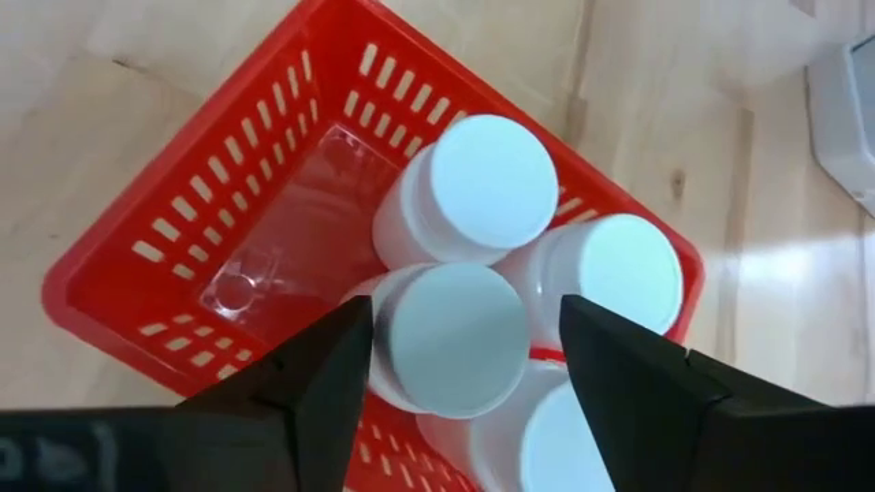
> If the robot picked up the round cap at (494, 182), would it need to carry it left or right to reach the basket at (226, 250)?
left
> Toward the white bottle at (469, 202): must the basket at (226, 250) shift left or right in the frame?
right
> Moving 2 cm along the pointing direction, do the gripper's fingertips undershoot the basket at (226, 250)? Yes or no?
yes
